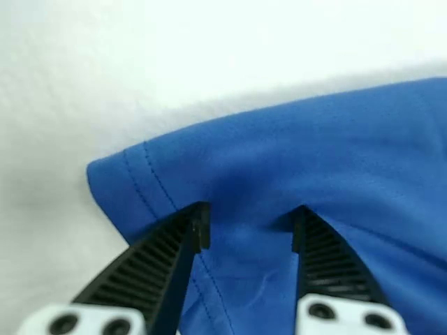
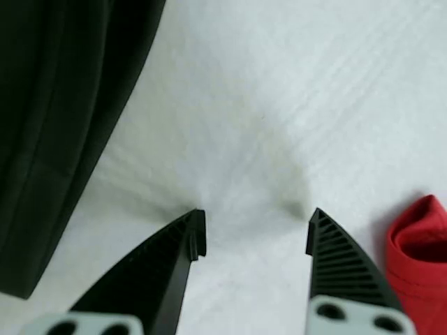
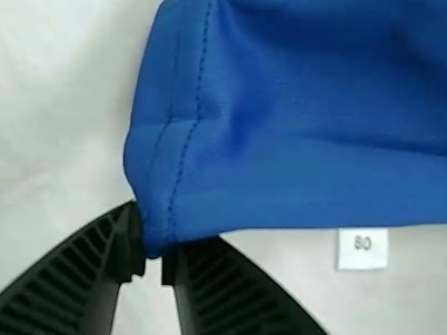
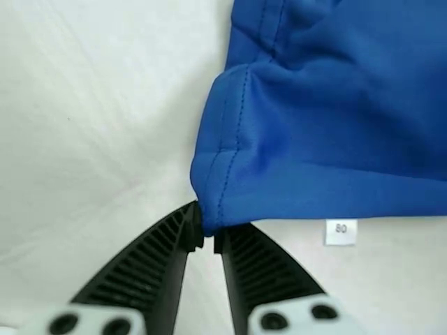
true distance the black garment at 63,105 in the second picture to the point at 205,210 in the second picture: 6.3 cm
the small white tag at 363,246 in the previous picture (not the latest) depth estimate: 18.1 cm
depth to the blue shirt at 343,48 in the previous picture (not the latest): 15.6 cm
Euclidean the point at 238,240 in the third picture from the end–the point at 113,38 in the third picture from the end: 8.8 cm
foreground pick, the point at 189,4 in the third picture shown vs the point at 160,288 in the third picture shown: the point at 189,4 in the third picture shown
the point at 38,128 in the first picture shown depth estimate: 12.5 cm
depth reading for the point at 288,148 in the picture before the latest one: 16.1 cm
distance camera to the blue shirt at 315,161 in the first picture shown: 11.6 cm
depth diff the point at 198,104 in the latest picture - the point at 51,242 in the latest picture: -3.2 cm
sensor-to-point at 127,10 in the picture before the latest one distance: 15.0 cm
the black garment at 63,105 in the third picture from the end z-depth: 11.0 cm
